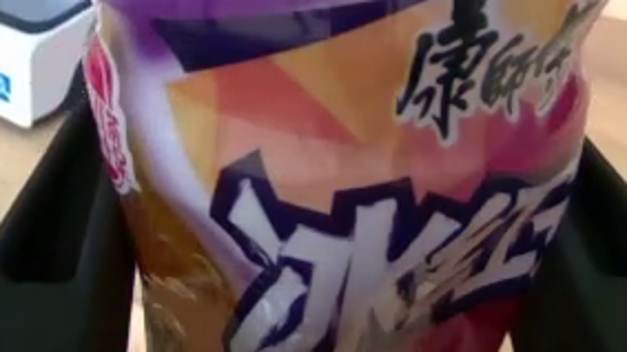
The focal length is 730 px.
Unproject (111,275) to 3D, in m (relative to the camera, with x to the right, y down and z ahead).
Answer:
(-0.024, 0.012, 0.087)

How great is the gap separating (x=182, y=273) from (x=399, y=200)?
0.091 ft

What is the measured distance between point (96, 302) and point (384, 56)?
1.63 inches

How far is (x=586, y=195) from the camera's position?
0.098 m

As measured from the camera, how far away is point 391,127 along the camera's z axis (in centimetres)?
7.0

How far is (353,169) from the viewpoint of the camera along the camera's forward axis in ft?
0.236

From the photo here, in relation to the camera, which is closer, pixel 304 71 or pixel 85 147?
pixel 304 71

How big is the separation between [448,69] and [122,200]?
1.74 inches

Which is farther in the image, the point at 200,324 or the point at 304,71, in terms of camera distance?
the point at 200,324

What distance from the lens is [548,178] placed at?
81mm

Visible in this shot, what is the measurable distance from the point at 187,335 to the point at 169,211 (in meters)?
0.021

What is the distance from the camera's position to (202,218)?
7.8 cm

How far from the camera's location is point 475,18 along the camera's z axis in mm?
65

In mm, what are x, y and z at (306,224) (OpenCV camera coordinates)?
(-1, 5, 76)

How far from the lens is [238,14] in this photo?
0.063 m

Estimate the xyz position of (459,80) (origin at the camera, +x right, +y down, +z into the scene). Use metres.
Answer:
(0.014, -0.009, 0.069)

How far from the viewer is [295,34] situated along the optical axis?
0.064 meters

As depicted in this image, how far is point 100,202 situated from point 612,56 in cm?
56.3

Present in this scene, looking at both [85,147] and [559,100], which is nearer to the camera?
[559,100]

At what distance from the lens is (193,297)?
0.087 m

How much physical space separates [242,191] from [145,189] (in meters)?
0.013
